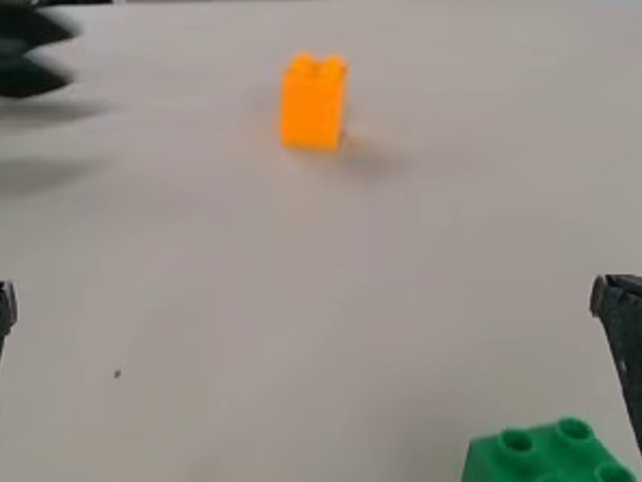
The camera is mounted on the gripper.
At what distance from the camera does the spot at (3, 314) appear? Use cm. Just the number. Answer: 9.8
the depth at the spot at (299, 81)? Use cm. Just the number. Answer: 44.2
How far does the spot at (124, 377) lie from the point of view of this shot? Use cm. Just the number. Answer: 27.8
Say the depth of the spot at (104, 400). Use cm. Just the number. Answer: 26.7
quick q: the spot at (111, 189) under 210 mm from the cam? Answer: No
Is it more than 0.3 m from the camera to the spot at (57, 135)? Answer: Yes
